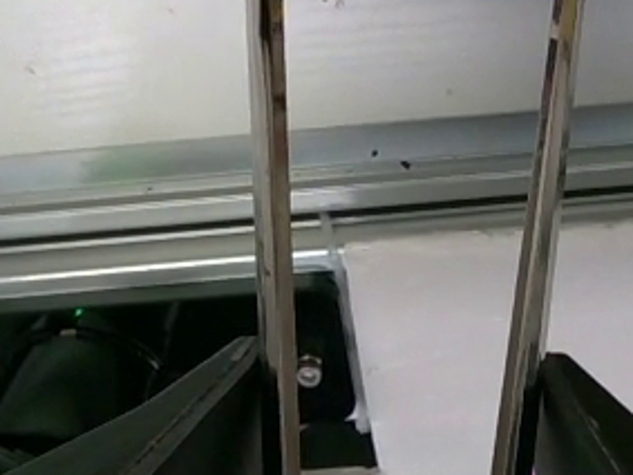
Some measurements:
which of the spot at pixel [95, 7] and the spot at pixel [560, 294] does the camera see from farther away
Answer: spot at pixel [560, 294]
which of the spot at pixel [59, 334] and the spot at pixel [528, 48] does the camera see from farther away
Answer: spot at pixel [59, 334]
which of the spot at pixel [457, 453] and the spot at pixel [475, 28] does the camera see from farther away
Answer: spot at pixel [457, 453]
